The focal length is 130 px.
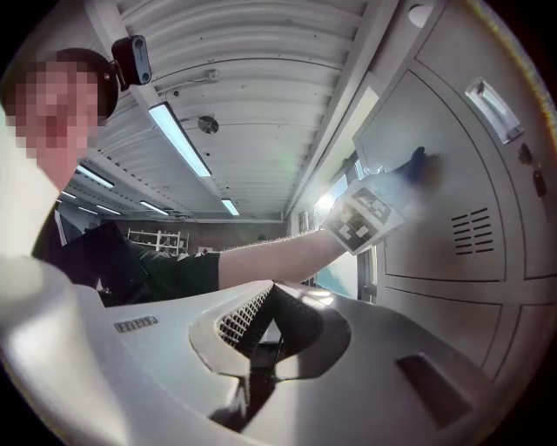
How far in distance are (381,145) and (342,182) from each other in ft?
5.551

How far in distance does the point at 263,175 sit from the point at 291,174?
0.532 m

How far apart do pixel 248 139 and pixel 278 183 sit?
1244mm

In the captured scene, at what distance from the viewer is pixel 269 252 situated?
0.225m

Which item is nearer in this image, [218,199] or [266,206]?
[218,199]

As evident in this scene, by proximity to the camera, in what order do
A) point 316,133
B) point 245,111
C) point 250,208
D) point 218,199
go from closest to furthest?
point 245,111 < point 316,133 < point 218,199 < point 250,208

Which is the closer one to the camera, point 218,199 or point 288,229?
point 218,199

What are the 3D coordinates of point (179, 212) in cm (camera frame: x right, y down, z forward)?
(-344.2, -24.4, 403.2)

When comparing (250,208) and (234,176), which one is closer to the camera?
(234,176)

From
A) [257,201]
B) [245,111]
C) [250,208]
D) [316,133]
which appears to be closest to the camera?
[245,111]

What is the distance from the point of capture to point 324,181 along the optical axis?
2086 millimetres

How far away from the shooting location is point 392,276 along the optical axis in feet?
0.780

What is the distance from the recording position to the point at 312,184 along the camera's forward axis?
7.181 feet

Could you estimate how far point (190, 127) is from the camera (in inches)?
49.96

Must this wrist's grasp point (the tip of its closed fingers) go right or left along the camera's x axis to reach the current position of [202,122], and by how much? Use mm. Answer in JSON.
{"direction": "left", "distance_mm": 642}

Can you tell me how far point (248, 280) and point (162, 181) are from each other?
3465 millimetres

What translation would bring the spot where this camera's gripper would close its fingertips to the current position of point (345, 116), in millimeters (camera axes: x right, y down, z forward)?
(660, -1050, 882)

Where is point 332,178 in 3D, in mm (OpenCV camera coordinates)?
(892, -668, 1961)

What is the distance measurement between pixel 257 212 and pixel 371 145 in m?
3.983

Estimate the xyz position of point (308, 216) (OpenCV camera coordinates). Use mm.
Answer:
(779, -85, 3210)

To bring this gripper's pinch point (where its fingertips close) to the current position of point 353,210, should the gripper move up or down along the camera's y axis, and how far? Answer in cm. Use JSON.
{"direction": "up", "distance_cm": 6.4}

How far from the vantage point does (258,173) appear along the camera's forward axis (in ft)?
7.802

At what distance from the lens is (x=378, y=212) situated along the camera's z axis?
0.433 feet

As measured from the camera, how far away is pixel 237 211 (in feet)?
11.434

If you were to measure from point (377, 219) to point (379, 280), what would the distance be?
27.0cm

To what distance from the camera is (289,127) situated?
1.416 m

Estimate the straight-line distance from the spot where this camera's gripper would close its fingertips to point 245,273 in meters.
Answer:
0.120
